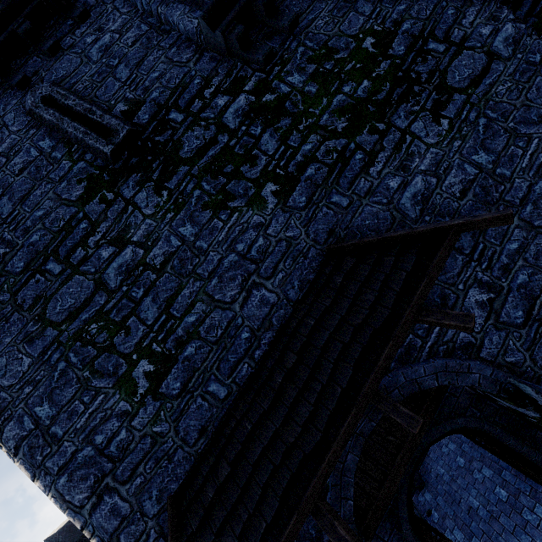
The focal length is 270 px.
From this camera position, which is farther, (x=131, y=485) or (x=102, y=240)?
(x=102, y=240)

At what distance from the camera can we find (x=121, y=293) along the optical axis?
448cm

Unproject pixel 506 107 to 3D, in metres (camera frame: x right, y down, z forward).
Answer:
(3.94, -2.74, 4.53)

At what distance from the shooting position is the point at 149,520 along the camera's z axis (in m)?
3.69

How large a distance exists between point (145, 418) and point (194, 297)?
189 centimetres

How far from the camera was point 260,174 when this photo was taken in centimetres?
472

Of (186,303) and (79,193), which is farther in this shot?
(79,193)

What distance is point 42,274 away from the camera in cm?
471

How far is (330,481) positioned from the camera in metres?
3.48

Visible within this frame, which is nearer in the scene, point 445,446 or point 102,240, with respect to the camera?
point 102,240

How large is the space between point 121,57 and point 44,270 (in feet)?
15.3

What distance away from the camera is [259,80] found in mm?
5180

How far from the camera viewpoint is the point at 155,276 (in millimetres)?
4484

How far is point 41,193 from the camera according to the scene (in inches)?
201

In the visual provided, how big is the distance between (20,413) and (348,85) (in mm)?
7743

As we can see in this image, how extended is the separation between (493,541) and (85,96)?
12.1m

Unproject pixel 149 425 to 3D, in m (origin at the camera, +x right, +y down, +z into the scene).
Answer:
(-1.78, 2.26, 3.96)

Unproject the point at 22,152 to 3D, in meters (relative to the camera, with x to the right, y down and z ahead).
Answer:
(-4.93, -2.34, 5.38)

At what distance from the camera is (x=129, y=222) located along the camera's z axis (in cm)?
477

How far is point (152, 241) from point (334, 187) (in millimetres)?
3229

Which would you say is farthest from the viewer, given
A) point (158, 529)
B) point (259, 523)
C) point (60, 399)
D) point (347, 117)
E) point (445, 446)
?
point (445, 446)

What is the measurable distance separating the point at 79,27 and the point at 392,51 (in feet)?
22.1

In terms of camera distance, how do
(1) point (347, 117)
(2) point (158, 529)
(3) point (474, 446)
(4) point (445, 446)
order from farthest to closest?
1. (4) point (445, 446)
2. (3) point (474, 446)
3. (1) point (347, 117)
4. (2) point (158, 529)
